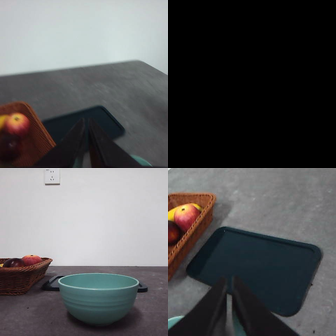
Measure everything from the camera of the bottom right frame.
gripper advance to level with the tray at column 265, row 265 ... 31.6 centimetres
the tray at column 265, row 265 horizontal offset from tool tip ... Right by 7.8 centimetres
